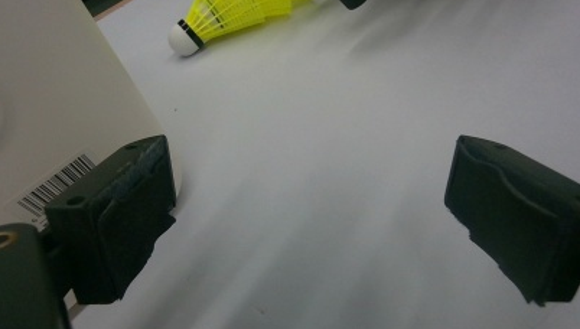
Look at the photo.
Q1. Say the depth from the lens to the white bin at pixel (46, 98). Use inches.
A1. It's 4.1 in away.

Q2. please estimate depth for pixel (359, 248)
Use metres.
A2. Somewhere near 0.133 m.

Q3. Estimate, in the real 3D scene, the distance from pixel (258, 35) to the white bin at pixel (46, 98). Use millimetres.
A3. About 207 mm apart.

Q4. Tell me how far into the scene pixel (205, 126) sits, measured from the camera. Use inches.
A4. Depth: 8.3 in.

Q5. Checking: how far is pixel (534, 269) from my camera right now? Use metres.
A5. Roughly 0.067 m from the viewpoint.

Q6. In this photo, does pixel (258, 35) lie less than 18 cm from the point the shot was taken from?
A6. No

